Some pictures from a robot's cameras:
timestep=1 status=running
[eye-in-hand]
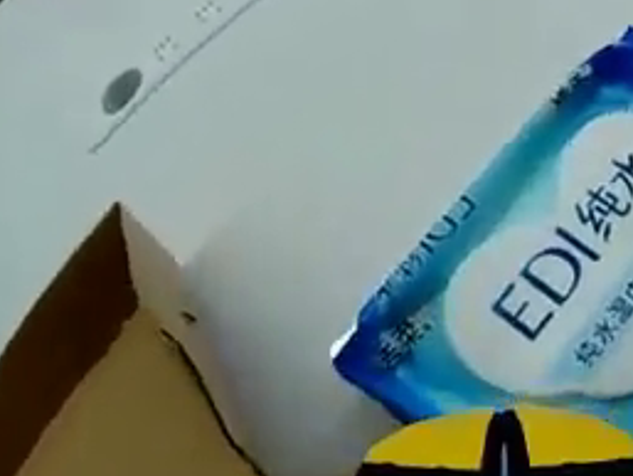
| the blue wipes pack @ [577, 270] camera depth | 0.15 m |
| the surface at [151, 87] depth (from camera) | 0.35 m |
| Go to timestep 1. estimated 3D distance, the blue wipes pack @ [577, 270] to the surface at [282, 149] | 0.17 m |
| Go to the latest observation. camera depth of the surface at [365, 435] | 0.19 m |
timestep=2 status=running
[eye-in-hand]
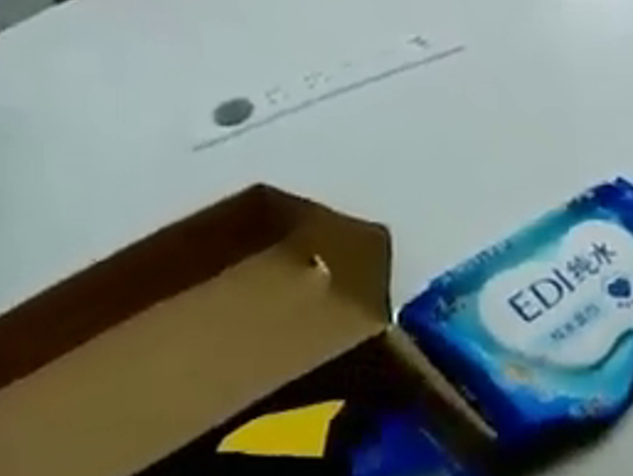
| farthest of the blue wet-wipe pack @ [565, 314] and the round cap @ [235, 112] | The round cap |
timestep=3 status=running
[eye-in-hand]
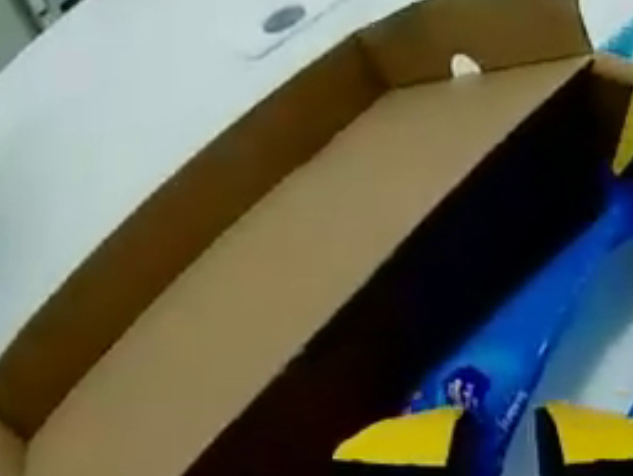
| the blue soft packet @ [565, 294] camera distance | 0.12 m |
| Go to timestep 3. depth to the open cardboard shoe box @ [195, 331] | 0.19 m |
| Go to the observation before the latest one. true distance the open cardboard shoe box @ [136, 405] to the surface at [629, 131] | 0.42 m |
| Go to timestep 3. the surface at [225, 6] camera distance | 0.50 m |
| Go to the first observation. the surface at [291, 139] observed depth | 0.27 m |
